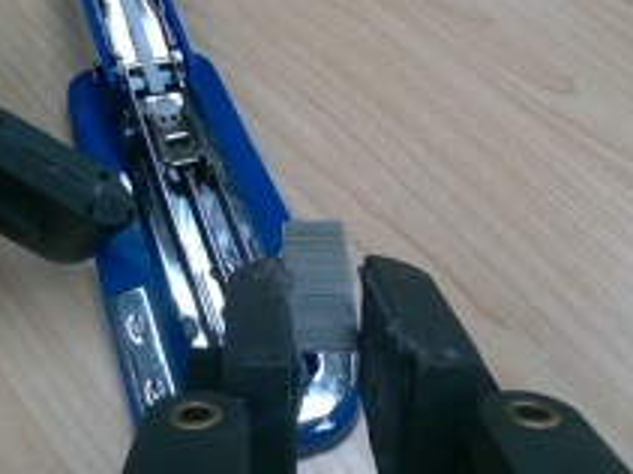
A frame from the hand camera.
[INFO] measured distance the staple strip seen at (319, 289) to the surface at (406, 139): 13.7 cm
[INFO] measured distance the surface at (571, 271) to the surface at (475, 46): 9.8 cm
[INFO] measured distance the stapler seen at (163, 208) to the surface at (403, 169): 8.5 cm
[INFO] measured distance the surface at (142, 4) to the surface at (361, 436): 14.0 cm
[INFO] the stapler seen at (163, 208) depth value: 16.8 cm
